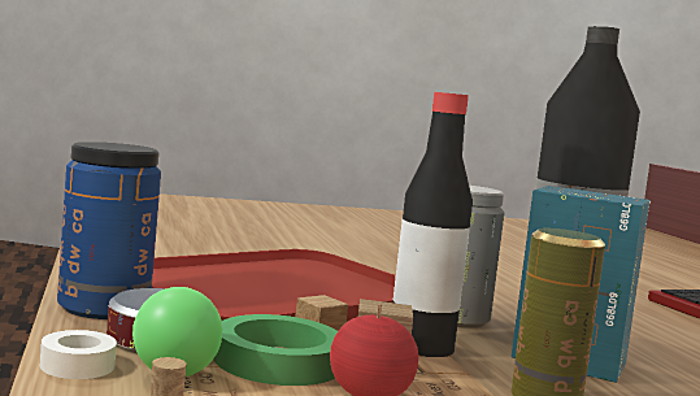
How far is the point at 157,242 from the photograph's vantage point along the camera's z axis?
108.7 cm

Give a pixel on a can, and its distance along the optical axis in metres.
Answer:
[557, 321], 0.625 metres

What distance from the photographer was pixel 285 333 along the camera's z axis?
28.06 inches

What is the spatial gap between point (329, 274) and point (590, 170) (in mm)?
336

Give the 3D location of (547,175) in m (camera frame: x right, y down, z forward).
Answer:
(0.195, -0.022, 0.840)

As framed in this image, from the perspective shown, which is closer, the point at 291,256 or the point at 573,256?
the point at 573,256

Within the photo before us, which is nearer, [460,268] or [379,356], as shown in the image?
[379,356]

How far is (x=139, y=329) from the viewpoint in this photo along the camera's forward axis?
23.27 inches

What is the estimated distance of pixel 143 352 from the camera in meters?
0.590

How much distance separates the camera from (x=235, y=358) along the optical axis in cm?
63.2

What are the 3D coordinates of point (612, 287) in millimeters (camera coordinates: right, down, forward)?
(222, 76, 727)

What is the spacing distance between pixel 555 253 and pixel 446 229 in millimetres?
123

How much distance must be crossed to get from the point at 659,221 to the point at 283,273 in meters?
1.049

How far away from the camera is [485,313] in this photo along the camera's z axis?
0.850 meters

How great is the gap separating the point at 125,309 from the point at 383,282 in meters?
0.404

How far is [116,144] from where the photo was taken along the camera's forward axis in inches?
30.10

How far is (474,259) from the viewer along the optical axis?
833 mm

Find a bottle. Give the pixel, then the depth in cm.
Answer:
[437, 231], 72.4 cm

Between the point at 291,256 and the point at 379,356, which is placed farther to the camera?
the point at 291,256
